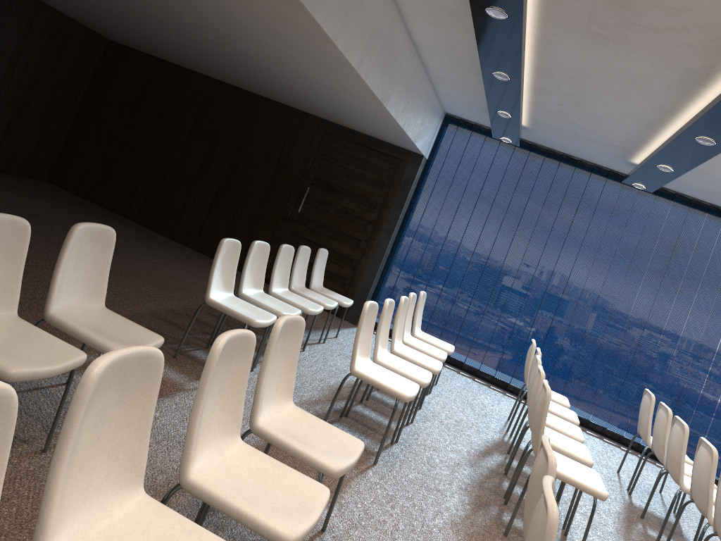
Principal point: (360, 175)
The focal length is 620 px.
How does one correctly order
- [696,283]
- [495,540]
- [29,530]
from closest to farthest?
[29,530]
[495,540]
[696,283]

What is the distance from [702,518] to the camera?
194 inches

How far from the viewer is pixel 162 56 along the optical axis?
926cm

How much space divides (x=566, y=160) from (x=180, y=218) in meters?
5.51

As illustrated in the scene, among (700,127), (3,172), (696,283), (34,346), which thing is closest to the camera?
(34,346)

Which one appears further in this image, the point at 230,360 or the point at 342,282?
the point at 342,282

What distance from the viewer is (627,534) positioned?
14.9 feet

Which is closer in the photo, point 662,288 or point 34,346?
point 34,346

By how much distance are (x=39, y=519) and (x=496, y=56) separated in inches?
159

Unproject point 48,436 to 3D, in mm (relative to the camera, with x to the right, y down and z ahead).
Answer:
(-1344, 1124, 2656)

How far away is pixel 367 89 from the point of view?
5382 millimetres

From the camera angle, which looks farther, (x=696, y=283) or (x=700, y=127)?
(x=696, y=283)

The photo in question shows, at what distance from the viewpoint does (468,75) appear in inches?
249

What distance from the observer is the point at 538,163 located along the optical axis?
27.0 feet

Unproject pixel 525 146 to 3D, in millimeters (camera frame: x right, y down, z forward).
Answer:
(2217, -389, 8286)

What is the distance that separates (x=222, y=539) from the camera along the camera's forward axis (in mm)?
1741

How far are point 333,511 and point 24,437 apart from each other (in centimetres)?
151

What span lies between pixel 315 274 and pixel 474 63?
2.93m

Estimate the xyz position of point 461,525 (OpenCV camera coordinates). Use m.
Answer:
(0.59, 2.03, 3.59)

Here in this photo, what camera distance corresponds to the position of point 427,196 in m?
8.52

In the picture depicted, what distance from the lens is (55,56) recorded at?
900 centimetres

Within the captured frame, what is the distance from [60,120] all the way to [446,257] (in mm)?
6236

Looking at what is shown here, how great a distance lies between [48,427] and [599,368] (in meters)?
6.64
